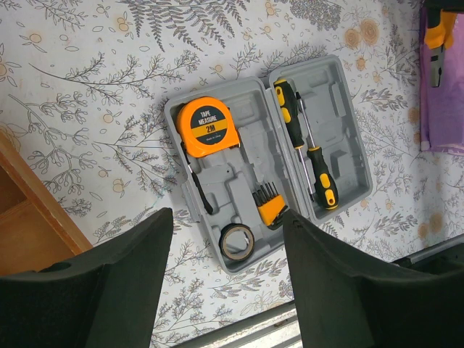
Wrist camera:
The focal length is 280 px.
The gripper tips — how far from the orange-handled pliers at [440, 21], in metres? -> 0.44 metres.
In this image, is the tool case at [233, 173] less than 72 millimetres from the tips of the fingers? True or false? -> False.
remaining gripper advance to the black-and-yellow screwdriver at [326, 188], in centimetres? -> 14 centimetres.
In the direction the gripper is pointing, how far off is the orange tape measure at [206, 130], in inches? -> 6 inches.
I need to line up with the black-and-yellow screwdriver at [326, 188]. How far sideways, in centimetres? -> 12 centimetres right.
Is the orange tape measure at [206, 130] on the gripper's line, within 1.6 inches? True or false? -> False.
